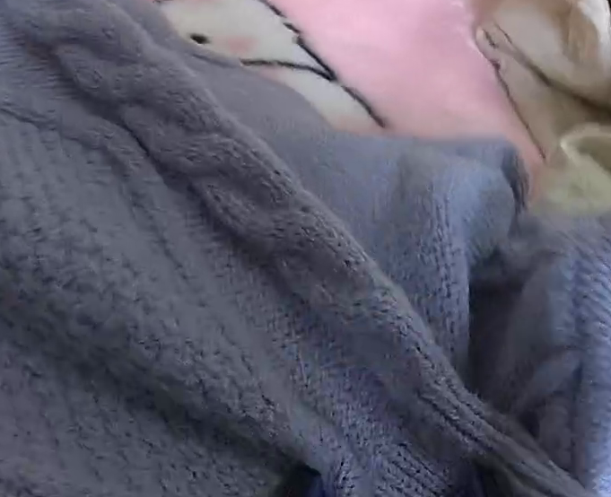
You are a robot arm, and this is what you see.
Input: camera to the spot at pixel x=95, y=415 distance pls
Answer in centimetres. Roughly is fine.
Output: 10
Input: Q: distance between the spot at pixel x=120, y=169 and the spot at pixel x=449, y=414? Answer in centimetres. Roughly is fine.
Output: 9
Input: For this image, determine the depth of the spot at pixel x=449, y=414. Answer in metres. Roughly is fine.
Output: 0.10
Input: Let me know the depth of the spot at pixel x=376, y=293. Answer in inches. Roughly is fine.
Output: 4
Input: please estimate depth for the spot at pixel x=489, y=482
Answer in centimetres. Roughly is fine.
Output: 9
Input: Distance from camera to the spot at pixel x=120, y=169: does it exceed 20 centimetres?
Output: No.
